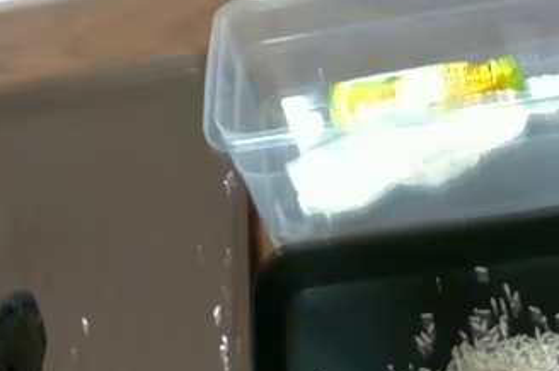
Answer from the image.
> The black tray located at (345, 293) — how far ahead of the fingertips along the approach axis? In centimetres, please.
18.6
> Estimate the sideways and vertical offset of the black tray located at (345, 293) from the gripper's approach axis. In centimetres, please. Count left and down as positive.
-2.0, 14.5
